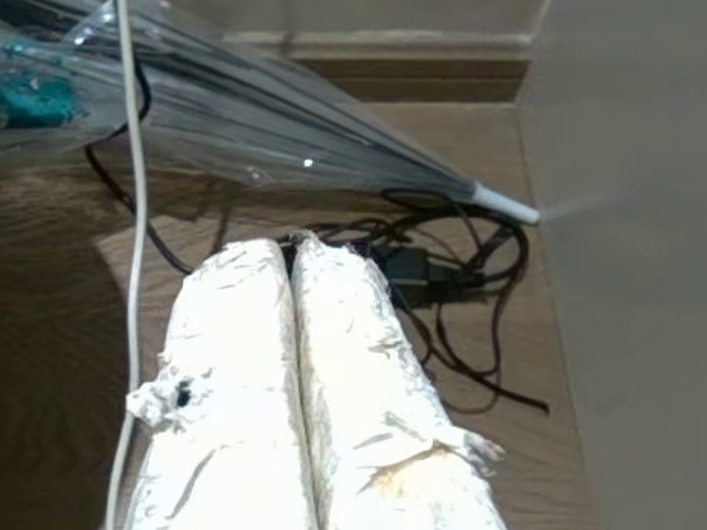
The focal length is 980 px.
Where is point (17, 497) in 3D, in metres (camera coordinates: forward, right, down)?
(0.719, -0.262, 0.181)

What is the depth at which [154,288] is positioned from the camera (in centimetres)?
84.1

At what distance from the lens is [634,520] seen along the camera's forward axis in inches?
25.07

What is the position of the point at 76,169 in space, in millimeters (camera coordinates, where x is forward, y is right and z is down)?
(908, -265, -90)

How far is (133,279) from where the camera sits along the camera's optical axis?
81.9 cm

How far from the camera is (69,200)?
88.7 centimetres

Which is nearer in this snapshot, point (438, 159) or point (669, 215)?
point (669, 215)

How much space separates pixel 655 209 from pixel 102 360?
441mm

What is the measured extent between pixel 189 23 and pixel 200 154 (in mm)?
109

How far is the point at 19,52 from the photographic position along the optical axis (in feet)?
2.438

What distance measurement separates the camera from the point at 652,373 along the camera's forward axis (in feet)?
2.046

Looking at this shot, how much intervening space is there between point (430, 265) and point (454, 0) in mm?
221

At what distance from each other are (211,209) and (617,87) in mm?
362

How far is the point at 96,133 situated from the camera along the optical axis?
796 mm

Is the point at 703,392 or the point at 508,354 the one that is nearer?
the point at 703,392

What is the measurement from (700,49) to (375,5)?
31.3 cm

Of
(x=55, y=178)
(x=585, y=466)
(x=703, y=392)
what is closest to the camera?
(x=703, y=392)

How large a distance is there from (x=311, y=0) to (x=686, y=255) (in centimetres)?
38.5

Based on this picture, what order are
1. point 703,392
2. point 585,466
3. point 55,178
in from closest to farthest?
point 703,392 < point 585,466 < point 55,178

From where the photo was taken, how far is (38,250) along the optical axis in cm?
85.0

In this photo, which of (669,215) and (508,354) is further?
(508,354)

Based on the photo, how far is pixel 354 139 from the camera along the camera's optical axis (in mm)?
826

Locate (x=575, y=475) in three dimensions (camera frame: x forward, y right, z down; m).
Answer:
(0.713, 0.154, 0.151)
